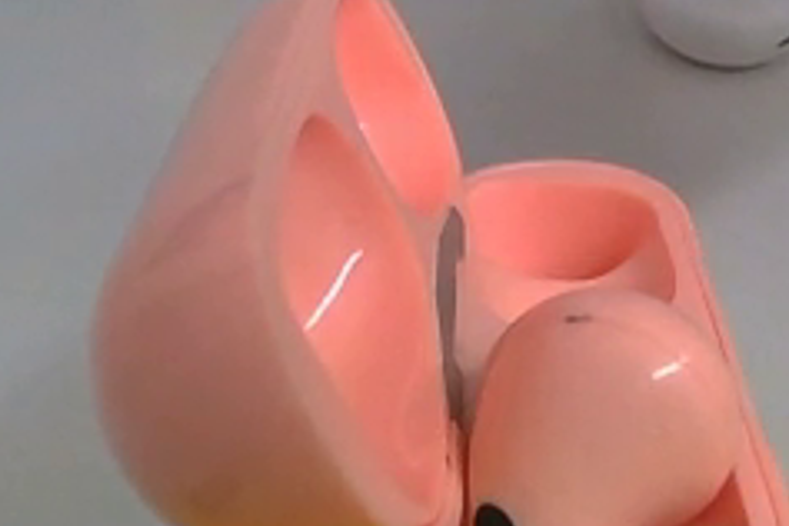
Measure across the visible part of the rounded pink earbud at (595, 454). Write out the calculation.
Real size ≈ 1.4 cm
Edges: (467, 454), (734, 454)
Size in pixels = 734 - 467 = 267 px
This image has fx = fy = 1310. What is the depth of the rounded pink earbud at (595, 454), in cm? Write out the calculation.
Distance from the camera = focal length · real size / size in pixels = 1310 · 1.4 / 267 = 6.9 cm
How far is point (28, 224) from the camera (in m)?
0.307
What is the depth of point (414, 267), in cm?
8.4
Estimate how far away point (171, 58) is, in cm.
36.3
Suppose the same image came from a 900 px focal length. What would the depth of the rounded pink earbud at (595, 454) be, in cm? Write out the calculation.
Distance from the camera = focal length · real size / size in pixels = 900 · 1.4 / 267 = 4.7 cm
